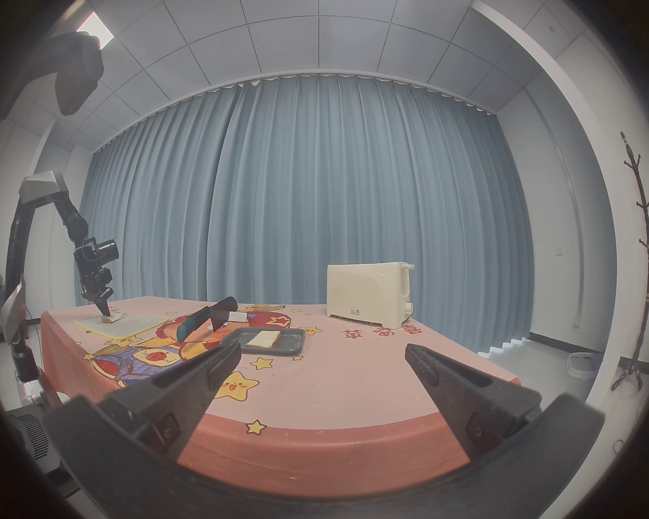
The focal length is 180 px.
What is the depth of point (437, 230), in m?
1.233
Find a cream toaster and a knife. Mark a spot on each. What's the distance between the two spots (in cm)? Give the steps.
Cream toaster: pixel (370, 292), depth ≈ 42.9 cm
Knife: pixel (219, 312), depth ≈ 39.6 cm
Gap across the image ≈ 38.4 cm
Depth gap = 42.9 − 39.6 = 3.3 cm
Straight-line distance = √(gap across the image² + depth gap²) = √(38.4² + 3.3²) = 38.5 cm
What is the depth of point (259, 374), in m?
0.218
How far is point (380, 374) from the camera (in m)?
0.216
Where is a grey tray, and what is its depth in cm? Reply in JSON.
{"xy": [242, 338], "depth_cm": 33.8}
